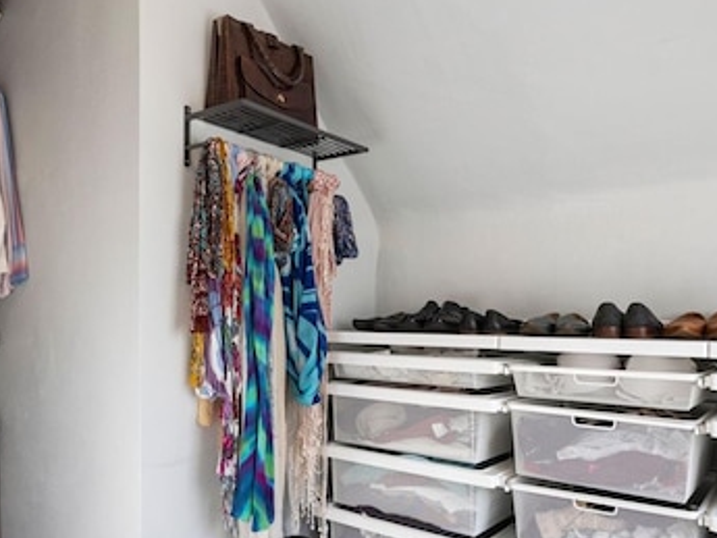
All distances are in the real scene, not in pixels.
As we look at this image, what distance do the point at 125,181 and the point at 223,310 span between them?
1.39ft

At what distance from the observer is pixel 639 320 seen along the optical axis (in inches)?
63.4

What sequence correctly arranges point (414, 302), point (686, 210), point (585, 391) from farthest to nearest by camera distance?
point (414, 302) → point (686, 210) → point (585, 391)

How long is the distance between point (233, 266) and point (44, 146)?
0.75 metres

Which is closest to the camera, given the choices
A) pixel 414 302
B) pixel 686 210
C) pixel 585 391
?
pixel 585 391

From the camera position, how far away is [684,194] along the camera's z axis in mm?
1964

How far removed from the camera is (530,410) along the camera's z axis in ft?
5.25

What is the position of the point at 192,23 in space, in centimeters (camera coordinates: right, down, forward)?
(-47, -68, 174)

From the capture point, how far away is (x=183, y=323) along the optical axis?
166cm

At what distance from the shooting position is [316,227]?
1.96m

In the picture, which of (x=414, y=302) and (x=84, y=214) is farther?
(x=414, y=302)

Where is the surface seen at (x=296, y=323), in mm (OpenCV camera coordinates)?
(-192, 166, 1828)

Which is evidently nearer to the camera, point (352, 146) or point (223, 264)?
point (223, 264)

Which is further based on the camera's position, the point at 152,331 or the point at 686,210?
the point at 686,210

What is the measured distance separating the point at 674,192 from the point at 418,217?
2.78 feet

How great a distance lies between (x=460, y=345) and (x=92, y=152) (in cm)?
116

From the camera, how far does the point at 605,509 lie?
1.52m

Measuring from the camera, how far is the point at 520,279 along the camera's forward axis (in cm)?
221

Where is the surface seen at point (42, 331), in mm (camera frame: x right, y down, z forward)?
(-979, 194, 1805)

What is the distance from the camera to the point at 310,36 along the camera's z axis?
2072 mm

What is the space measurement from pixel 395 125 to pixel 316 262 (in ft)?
1.93

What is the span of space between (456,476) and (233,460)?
612 millimetres

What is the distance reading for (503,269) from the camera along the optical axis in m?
2.24
